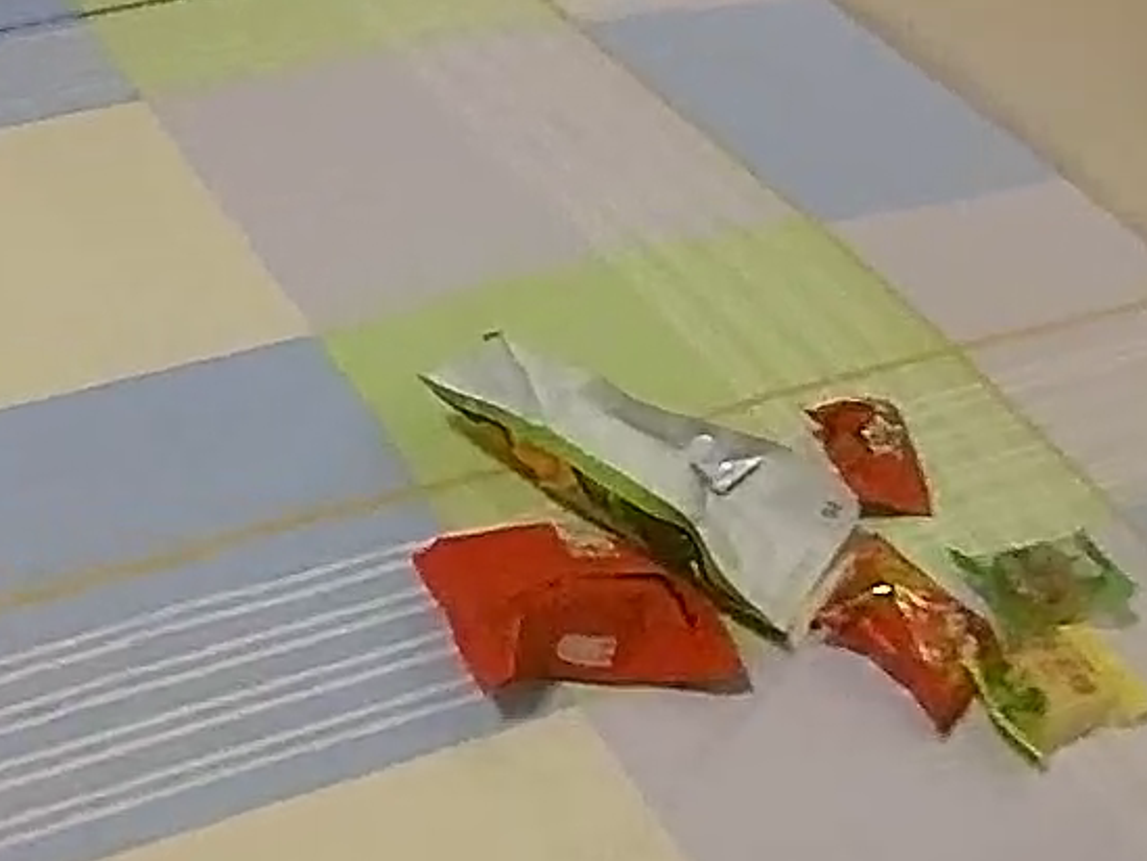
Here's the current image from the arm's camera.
<question>Suppose the red packet at x=581, y=619 is moved to where the green candy at x=1045, y=588 now sits. Which way does it go in the image, left or right?</question>
<answer>Right.</answer>
<question>Suppose the robot picks up the silver pouch, then the green candy at x=1045, y=588. Which way does its hand move between the picks, left or right?</question>
<answer>Right.</answer>
<question>Treated as a south-up map, would the red packet at x=581, y=619 lie to the south of the silver pouch?</question>
<answer>No.</answer>
